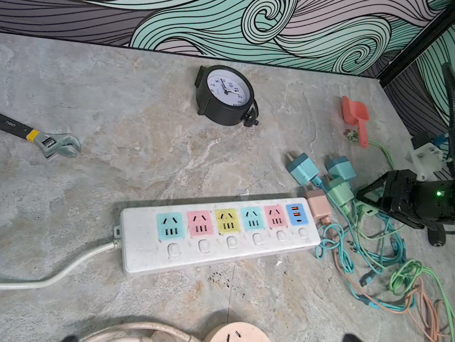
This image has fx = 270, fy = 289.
Planning a pinch grasp on the power strip at <175, 237>: how wide is it, in centimeters?
7.8 cm
is the black clock at <225, 98> over 7 cm wide
Yes or no?
yes
Compute the depth of the power strip at <175, 237> in camera coordinates. (in centimeters)
34.8 cm
Which sits closer to the camera, the wrench at <61, 144> or the black clock at <225, 98>, in this frame?
the wrench
